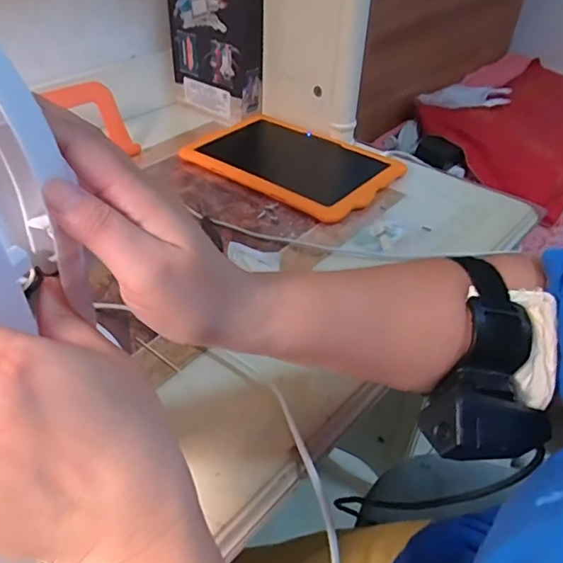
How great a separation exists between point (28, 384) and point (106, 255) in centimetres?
5.8

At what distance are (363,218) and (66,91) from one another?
0.424 meters

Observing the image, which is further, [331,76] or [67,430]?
[331,76]

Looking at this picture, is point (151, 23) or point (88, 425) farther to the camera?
point (151, 23)

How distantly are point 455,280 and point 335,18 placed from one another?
0.513 metres

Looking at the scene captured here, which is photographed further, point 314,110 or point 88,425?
point 314,110

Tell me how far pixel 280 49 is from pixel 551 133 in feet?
3.374

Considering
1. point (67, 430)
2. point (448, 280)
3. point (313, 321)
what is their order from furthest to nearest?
1. point (448, 280)
2. point (313, 321)
3. point (67, 430)

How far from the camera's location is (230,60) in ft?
2.519

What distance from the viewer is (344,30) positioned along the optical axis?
691 millimetres

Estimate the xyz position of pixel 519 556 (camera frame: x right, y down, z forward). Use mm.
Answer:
(110, 128, 248)

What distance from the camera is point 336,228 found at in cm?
59.9

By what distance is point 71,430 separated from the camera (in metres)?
0.185

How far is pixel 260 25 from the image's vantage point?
0.750m

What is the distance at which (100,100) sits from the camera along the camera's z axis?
0.698 metres

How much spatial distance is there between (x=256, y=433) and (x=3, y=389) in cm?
25.1

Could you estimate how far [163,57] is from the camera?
0.839 metres

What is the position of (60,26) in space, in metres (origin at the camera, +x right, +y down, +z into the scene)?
(-0.303, -0.350, 0.704)

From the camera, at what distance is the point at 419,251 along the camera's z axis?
577mm

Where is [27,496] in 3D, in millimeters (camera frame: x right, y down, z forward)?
(-88, 74, 178)

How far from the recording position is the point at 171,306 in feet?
0.721

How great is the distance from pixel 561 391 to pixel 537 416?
0.020m

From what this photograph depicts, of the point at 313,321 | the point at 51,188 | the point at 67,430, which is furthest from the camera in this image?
the point at 313,321
